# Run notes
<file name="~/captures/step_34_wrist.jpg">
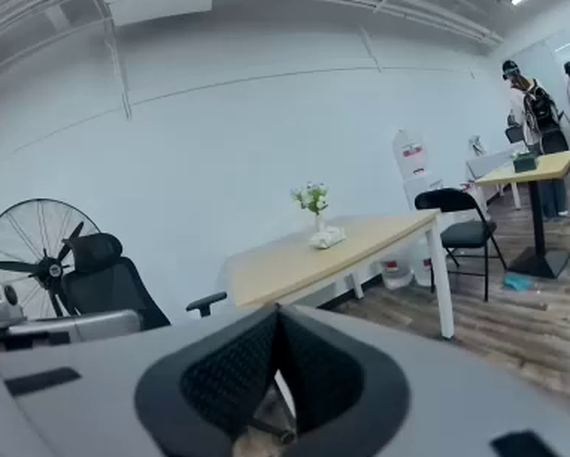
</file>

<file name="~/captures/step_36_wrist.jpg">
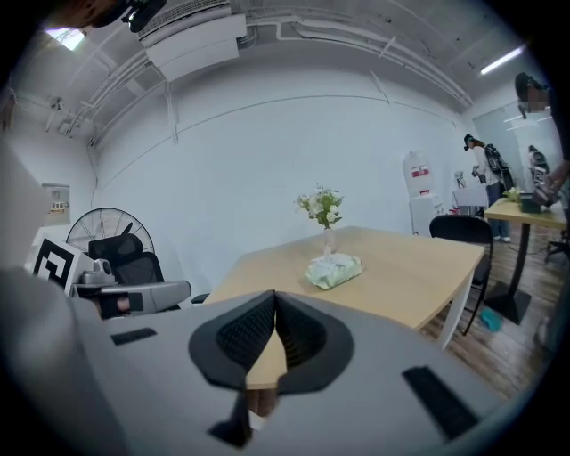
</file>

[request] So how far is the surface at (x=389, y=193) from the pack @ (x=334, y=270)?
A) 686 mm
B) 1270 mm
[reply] B
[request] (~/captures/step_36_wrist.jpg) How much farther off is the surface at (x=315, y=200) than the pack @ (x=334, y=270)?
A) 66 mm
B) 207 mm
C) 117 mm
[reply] B
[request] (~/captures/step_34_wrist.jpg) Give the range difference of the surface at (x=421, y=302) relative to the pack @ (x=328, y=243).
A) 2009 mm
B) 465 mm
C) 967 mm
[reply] B
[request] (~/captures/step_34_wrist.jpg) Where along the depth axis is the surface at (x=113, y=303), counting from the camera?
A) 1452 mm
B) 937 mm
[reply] B
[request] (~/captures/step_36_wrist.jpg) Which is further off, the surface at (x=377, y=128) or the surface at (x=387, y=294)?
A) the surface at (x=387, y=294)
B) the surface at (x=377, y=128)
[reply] B
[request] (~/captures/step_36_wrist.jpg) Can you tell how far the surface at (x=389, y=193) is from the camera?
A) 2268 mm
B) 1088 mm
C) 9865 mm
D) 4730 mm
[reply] B
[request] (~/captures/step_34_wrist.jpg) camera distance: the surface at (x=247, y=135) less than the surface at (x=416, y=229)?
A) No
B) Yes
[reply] A
